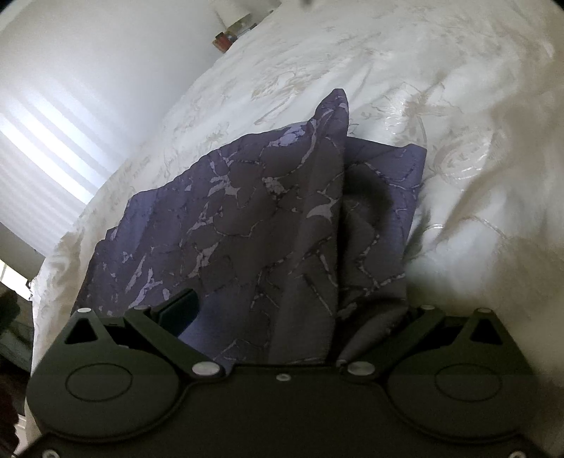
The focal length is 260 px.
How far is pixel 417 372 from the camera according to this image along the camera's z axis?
52 millimetres

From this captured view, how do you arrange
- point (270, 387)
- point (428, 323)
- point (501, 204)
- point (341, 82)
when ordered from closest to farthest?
1. point (270, 387)
2. point (428, 323)
3. point (501, 204)
4. point (341, 82)

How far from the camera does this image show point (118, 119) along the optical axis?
1.24 meters

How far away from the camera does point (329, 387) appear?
5.2 cm

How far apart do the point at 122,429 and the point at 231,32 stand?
6.218 ft

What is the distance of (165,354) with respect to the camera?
0.201 ft

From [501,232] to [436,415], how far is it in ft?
0.37

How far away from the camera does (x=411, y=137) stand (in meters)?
0.18

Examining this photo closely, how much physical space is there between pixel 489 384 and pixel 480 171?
138 millimetres

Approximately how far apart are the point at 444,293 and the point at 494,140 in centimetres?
11.5

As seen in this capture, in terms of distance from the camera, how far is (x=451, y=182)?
0.14 m

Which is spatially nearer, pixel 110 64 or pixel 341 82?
pixel 341 82

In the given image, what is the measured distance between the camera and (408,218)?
0.391ft

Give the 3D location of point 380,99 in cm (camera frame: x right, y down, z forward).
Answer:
(9.0, -13.4, 21.6)

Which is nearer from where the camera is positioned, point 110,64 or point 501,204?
point 501,204

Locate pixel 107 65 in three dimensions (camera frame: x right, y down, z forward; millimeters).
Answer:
(-1094, -1062, 1047)

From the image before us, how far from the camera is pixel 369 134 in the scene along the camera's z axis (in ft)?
0.66

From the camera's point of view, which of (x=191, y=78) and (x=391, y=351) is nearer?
(x=391, y=351)

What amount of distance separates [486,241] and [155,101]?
5.777 feet

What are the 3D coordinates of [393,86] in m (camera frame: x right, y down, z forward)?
(0.108, -0.154, 0.217)

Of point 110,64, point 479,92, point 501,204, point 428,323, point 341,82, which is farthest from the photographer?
point 110,64

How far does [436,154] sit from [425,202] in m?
0.04

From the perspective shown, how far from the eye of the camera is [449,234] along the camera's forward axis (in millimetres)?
123
